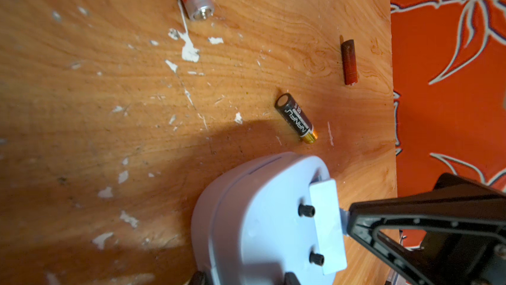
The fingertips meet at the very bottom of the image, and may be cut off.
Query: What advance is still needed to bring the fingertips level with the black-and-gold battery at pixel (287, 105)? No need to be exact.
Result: 9 centimeters.
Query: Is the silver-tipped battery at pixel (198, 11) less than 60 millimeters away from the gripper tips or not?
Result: No.
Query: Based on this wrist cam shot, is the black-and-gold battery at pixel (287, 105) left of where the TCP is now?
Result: No.
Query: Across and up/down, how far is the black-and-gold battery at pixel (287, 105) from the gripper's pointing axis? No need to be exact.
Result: Right 3 centimeters; up 6 centimeters.
